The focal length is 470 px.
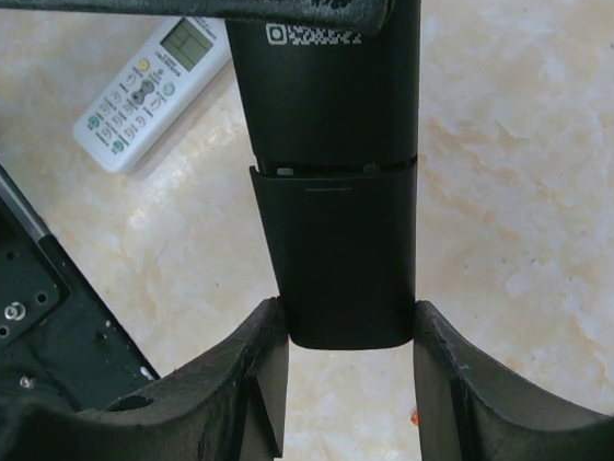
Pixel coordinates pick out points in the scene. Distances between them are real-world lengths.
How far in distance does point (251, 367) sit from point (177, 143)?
295 millimetres

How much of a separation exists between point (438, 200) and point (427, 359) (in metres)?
0.235

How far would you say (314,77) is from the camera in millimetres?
94

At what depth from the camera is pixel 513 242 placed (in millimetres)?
311

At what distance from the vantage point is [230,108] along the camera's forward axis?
35.3 cm

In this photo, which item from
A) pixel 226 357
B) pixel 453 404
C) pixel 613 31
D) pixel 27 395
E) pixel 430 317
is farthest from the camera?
pixel 27 395

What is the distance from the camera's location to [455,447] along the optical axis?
0.069m

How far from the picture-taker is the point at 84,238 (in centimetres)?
37.6

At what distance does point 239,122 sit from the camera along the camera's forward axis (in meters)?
0.352

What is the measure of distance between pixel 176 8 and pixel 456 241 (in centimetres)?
27.2

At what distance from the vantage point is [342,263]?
122mm

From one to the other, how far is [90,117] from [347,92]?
1.001ft

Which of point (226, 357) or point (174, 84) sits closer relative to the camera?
point (226, 357)

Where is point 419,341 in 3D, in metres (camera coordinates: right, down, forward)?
(0.029, 0.028, 0.117)

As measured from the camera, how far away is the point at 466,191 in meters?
0.318

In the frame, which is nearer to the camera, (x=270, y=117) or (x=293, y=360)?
(x=270, y=117)

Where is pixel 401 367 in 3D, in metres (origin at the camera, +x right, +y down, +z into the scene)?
(0.067, 0.096, 0.325)

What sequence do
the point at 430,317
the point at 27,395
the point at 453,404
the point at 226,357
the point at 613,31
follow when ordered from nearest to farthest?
the point at 453,404, the point at 226,357, the point at 430,317, the point at 613,31, the point at 27,395

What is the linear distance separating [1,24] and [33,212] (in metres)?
0.145

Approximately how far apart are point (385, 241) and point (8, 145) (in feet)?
1.225

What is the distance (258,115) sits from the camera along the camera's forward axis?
0.334ft

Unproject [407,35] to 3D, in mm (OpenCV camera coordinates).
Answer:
(19, -37, 90)

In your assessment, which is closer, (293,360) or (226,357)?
(226,357)
